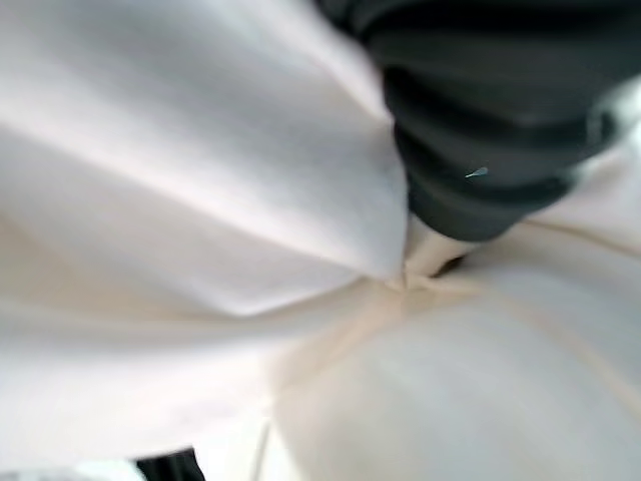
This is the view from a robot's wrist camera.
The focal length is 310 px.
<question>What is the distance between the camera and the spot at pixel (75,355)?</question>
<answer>7.0 centimeters.</answer>
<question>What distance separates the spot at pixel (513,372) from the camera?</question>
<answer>8.9 centimeters.</answer>
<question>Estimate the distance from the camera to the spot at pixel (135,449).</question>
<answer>7.5 centimeters.</answer>
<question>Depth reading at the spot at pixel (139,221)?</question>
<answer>6.6 centimeters.</answer>
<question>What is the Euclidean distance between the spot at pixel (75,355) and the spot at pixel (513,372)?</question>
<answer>11.0 centimeters.</answer>
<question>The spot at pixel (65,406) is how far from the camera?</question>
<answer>7.6 centimeters.</answer>
